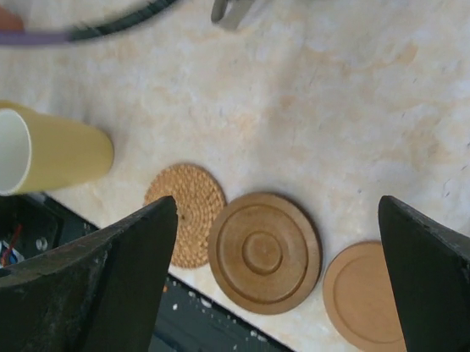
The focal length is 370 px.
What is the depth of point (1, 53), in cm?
52.8
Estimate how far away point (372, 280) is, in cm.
29.8
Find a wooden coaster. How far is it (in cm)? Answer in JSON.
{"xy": [265, 250], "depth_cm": 33.5}
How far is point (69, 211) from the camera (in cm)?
45.8
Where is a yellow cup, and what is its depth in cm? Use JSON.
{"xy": [43, 153], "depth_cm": 34.0}
